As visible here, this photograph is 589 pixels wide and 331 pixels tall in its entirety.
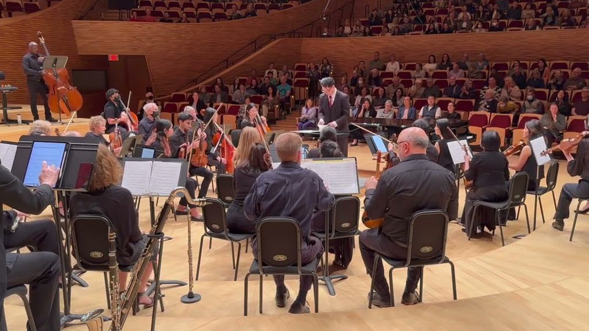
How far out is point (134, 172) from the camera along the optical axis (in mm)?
4378

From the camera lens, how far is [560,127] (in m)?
9.83

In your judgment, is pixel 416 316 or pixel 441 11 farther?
pixel 441 11

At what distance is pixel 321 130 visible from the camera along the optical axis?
553 centimetres

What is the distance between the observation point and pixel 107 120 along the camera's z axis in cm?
812

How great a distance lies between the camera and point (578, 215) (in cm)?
605

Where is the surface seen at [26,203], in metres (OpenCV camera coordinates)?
(-1.33, 0.19, 2.69)

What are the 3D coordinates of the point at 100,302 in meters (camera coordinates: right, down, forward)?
(-1.47, 1.03, 4.11)

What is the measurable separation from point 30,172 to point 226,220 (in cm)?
156

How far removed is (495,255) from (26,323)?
385 centimetres

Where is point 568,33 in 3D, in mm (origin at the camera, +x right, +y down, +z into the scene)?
(6515, -3145, 12825)

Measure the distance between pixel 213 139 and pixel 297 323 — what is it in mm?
4573

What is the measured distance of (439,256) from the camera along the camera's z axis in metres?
3.73

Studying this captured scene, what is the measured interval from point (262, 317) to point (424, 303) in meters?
1.10

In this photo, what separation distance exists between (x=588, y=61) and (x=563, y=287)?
10546mm

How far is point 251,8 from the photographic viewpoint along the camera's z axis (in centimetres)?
1644

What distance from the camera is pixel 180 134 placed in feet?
21.5

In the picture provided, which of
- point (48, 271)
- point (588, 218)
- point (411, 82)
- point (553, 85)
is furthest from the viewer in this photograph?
point (411, 82)

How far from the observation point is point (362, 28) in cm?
1579

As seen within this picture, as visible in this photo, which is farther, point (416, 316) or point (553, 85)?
point (553, 85)

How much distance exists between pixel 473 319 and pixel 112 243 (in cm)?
220

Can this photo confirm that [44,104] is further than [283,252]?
Yes

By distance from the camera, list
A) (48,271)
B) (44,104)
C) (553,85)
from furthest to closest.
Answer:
(553,85) > (44,104) > (48,271)
